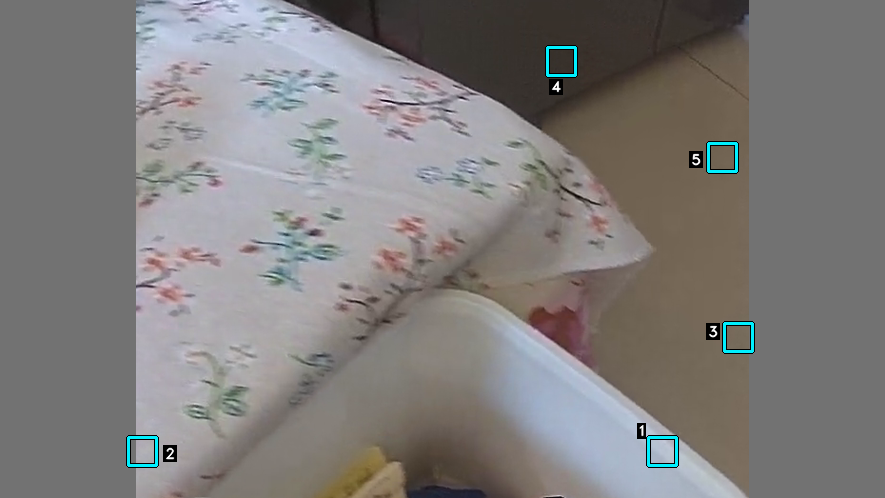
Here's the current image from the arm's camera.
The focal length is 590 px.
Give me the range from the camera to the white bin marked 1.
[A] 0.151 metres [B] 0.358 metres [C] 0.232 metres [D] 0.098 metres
C

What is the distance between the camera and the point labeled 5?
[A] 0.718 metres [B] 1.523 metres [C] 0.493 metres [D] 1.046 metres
A

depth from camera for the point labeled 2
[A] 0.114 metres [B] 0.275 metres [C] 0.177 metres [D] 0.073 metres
C

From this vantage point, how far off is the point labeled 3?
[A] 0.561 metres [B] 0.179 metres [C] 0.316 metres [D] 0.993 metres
A

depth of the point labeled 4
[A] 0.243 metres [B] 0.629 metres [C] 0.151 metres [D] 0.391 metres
B

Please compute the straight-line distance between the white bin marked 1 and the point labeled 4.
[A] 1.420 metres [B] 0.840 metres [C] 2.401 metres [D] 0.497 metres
D

